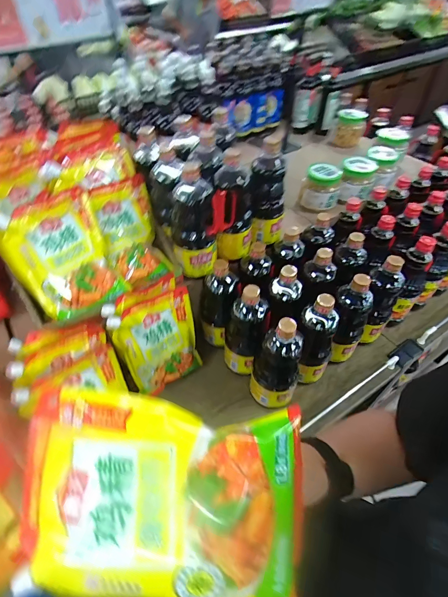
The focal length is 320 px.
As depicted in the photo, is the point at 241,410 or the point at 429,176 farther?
the point at 429,176

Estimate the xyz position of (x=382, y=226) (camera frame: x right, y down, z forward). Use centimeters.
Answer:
(40.3, -18.3, 85.1)

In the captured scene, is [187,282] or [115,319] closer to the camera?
[115,319]

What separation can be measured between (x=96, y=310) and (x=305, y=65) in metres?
1.207

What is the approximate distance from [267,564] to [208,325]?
0.565 meters

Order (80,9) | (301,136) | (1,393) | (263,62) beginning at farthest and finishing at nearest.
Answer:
(301,136) > (263,62) > (80,9) > (1,393)

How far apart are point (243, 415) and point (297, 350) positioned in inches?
9.13

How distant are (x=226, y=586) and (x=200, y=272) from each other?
0.587 metres

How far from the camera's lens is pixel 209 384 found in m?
0.808

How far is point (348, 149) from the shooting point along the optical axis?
1.321 metres

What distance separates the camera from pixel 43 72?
2.135m

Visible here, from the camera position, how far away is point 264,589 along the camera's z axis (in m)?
0.264

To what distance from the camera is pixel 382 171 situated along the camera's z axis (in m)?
1.051

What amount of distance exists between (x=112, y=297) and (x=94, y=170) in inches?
10.84

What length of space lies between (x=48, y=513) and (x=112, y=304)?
436mm

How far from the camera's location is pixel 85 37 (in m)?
0.735

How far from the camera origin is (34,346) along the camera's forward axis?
593 millimetres

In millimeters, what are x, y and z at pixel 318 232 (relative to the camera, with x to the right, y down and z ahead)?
(256, -178, 899)

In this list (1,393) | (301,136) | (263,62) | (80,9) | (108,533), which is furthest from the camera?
(301,136)

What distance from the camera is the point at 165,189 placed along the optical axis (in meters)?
0.746

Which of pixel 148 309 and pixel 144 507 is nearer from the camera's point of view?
pixel 144 507

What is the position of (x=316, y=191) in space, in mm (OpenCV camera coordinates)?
(263, -305, 948)

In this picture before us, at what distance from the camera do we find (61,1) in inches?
27.30
